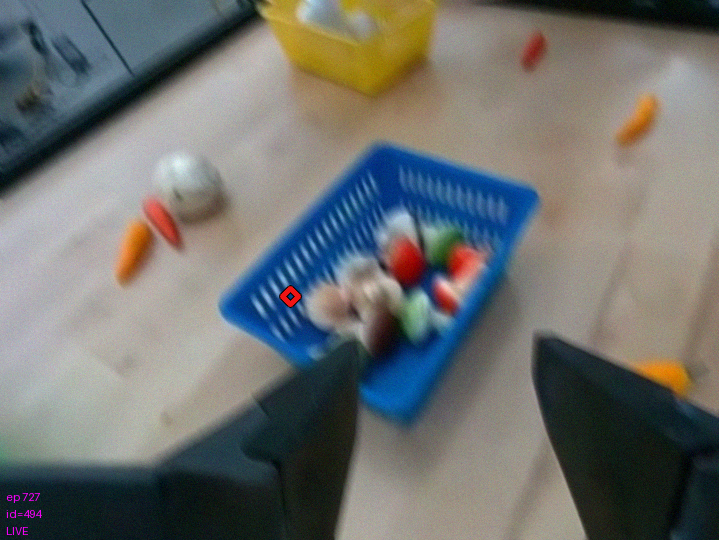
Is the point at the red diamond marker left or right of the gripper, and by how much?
Left 7.4 cm.
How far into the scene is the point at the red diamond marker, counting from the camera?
Approx. 28.6 cm.
